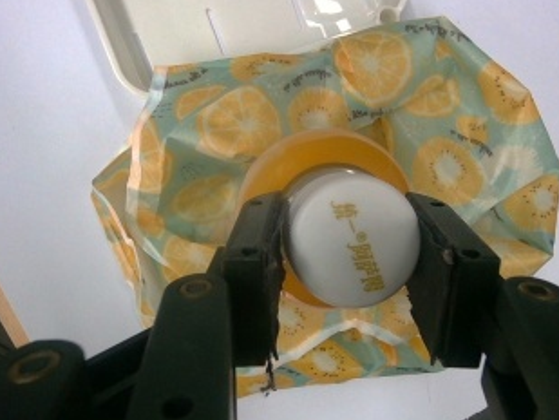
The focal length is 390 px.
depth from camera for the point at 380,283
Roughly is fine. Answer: 0.09 metres
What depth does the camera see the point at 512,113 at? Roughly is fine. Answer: 0.23 metres
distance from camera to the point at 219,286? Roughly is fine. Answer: 0.07 metres
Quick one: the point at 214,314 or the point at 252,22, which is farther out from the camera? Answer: the point at 252,22
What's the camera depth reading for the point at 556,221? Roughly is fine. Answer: 0.22 metres
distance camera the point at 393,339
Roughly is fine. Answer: 0.24 metres
